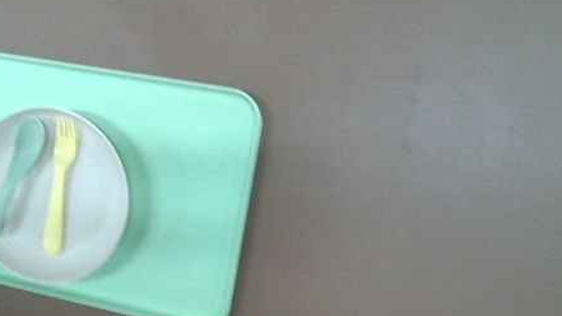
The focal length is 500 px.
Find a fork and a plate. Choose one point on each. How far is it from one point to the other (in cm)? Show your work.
Fork: pixel (65, 152), depth ≈ 55.8 cm
Plate: pixel (96, 205), depth ≈ 56.1 cm
Offset across the image ≈ 7.0 cm
Depth offset = 56.1 - 55.8 = 0.3 cm
Straight-line distance = √(offset across the image² + depth offset²) = √(7.0² + 0.3²) = 7.0 cm
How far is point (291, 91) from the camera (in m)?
0.514
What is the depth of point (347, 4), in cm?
49.6
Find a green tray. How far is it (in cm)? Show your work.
Position in the image: (184, 136)
Opposite edges: (71, 300), (106, 71)
Size in pixels = √((106 - 71)² + (300 - 71)²) = 232 px
Physical size ≈ 26.9 cm
Distance = focal length × physical size / size in pixels = 500 × 26.9 / 232 = 58.0 cm
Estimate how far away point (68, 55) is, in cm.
55.4
